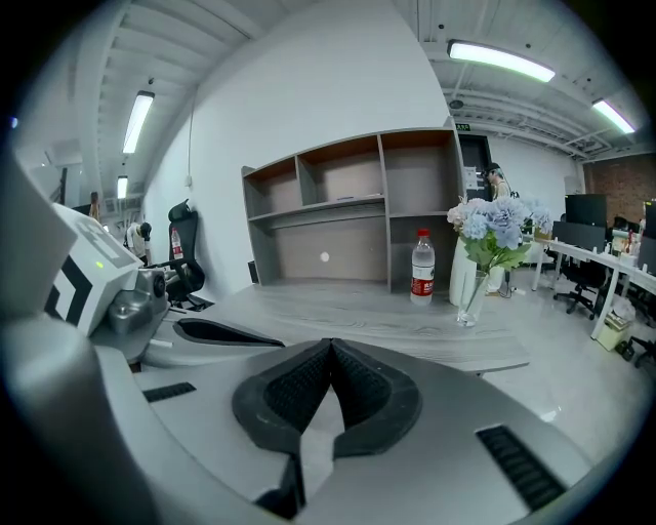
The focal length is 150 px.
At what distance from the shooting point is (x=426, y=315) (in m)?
0.373

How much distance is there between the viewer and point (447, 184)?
0.460 metres

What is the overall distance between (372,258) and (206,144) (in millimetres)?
1560

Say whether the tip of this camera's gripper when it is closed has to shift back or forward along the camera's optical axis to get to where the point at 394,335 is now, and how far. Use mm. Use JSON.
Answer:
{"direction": "forward", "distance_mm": 217}

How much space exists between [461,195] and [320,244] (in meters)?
0.590

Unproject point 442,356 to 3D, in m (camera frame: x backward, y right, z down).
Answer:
(-0.237, 0.218, 0.181)

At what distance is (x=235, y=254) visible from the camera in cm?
100.5

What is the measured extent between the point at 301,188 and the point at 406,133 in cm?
41.3

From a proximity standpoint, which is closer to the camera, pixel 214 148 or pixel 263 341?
pixel 263 341

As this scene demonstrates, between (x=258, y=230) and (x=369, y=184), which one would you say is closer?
(x=369, y=184)

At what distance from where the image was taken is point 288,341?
343 mm

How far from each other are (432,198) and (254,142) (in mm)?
974

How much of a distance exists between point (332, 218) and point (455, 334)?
58.7 centimetres

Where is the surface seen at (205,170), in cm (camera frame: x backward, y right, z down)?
(-94.2, -102.0, -75.7)

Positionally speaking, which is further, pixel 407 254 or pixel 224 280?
pixel 224 280

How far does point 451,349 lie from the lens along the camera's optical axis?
0.246 meters

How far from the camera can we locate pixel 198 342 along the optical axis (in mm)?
69

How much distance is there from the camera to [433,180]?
479mm

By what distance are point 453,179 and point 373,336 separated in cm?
56.6

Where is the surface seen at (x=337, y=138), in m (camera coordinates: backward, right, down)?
(-0.566, 0.030, -0.542)

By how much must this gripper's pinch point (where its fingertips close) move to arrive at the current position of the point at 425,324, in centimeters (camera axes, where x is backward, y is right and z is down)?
(-23.2, 24.6, 10.0)

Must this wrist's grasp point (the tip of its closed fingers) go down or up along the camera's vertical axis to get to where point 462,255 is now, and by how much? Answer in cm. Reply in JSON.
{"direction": "up", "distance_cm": 7.4}

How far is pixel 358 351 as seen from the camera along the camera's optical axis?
0.286ft

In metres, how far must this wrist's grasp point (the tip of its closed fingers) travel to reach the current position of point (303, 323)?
0.336

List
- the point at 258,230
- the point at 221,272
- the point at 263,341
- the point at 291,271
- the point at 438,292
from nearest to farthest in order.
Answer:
the point at 263,341, the point at 438,292, the point at 258,230, the point at 291,271, the point at 221,272

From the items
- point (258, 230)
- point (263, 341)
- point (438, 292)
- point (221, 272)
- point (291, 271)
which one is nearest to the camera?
point (263, 341)

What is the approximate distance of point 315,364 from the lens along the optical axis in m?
0.081
